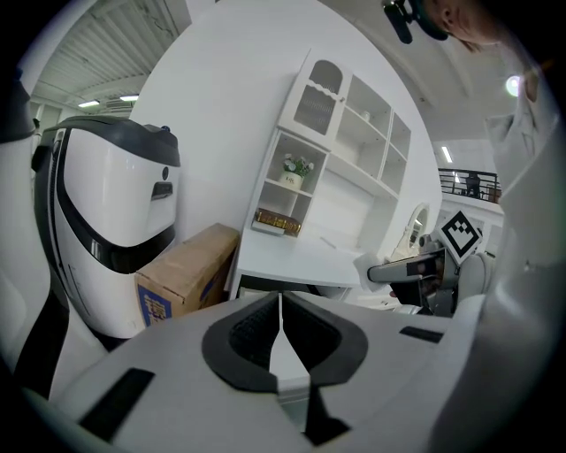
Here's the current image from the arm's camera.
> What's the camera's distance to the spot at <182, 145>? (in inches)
24.8 in
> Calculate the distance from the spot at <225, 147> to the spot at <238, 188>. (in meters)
0.266 m
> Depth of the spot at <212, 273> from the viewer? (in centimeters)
42.0 cm
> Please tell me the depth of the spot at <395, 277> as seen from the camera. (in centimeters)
15.2 cm
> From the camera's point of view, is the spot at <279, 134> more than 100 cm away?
No
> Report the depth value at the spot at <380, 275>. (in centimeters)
17.1 cm
